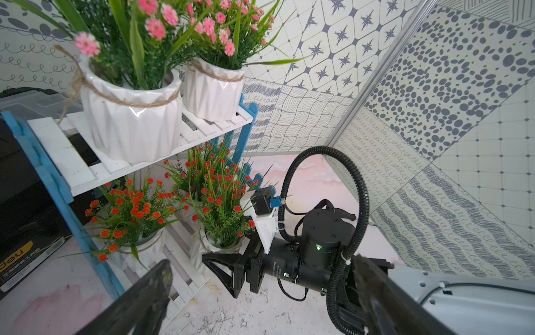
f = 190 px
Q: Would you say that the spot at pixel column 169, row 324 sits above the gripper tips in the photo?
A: No.
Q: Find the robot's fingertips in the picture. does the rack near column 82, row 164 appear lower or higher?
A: The rack near column 82, row 164 is higher in the picture.
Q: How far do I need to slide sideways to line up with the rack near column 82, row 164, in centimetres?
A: Looks like 18 cm left.
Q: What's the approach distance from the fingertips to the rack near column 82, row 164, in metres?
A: Still 0.10 m.
